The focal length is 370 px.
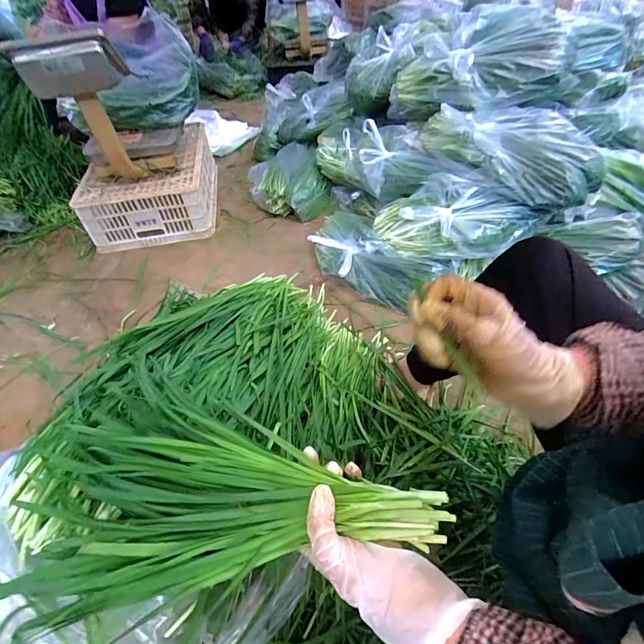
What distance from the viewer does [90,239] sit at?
1.304 metres

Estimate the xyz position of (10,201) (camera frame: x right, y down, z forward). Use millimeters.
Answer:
(-1104, -426, 1297)

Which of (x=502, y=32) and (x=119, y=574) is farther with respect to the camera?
(x=502, y=32)

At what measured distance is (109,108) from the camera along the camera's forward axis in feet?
3.778

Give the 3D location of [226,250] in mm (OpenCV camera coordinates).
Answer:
(-324, -242, 1239)

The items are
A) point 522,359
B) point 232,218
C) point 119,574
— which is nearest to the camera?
point 522,359

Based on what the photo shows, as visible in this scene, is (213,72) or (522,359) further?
(213,72)

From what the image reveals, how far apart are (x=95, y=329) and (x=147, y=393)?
0.677 meters

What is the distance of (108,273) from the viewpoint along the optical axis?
1.194 meters

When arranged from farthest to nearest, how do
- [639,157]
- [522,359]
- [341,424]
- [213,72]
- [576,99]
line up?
1. [213,72]
2. [576,99]
3. [639,157]
4. [341,424]
5. [522,359]

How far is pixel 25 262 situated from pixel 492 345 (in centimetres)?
150.6

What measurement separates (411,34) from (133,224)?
1.109 m

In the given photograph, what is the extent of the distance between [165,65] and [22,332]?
930mm

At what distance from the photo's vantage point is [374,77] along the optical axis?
3.967 ft

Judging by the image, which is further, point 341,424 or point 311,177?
point 311,177

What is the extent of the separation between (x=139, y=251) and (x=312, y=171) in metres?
0.668

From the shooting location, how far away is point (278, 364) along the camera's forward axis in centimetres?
61.9

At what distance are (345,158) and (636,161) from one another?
2.684 feet

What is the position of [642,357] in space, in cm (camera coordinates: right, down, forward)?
(25.5, 2.8, 29.1)

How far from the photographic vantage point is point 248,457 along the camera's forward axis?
361mm

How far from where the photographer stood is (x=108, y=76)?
91.4 centimetres

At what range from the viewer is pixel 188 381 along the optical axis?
0.509m

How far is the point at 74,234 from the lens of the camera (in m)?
1.335
